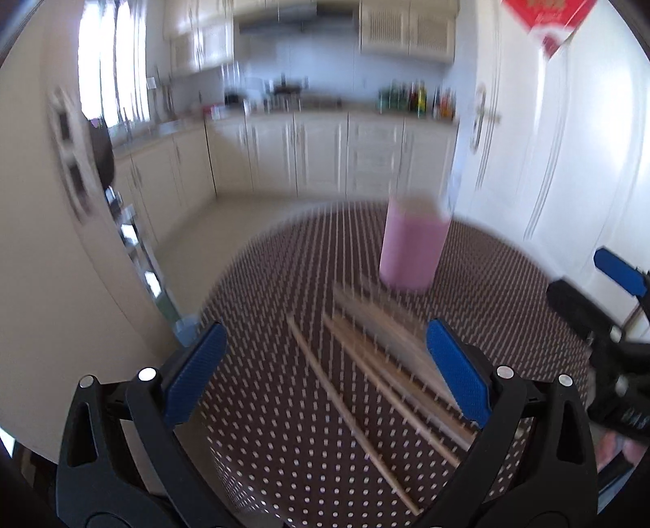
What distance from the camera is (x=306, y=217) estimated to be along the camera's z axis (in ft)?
1.652

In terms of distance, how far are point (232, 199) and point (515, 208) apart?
2160 millimetres

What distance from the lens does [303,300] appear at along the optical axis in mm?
330

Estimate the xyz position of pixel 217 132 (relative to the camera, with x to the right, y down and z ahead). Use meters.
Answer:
(-0.936, -1.026, 1.840)

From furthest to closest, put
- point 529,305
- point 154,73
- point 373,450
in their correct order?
point 154,73
point 529,305
point 373,450

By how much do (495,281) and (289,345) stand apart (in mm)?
339

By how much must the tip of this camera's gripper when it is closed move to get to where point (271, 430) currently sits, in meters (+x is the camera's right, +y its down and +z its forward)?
(-0.053, 0.133, 0.061)

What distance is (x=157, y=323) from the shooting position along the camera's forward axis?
32.7cm

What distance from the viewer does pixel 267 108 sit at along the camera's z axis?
1.805 m

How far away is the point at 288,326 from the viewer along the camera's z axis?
29.4 cm

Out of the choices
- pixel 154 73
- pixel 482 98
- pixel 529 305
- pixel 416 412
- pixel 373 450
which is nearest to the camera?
pixel 373 450

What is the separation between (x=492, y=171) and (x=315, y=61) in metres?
1.959

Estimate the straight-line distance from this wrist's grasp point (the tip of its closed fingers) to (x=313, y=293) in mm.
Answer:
210

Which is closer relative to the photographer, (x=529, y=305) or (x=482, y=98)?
(x=529, y=305)

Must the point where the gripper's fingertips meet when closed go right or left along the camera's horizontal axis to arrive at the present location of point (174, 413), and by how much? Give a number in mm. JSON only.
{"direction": "left", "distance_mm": 48}

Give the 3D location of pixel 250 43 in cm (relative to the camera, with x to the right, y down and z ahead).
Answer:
(-73.5, -200.7, 171.2)

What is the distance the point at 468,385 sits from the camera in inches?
2.71

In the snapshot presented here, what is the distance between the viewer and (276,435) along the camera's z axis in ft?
0.617

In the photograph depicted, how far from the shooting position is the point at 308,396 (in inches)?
8.78

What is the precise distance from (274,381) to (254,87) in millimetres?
2552

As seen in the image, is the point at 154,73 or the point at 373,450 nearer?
the point at 373,450

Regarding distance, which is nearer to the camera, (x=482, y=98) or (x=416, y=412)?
(x=416, y=412)

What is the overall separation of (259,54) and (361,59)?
0.964 m

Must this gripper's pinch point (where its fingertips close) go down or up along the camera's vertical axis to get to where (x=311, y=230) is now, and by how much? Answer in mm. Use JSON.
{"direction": "up", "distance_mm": 76}

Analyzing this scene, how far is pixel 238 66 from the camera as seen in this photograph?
1.871 meters

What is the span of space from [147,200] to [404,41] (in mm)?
2222

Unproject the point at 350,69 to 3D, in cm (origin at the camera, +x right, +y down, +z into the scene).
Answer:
(20.5, -162.4, 180.2)
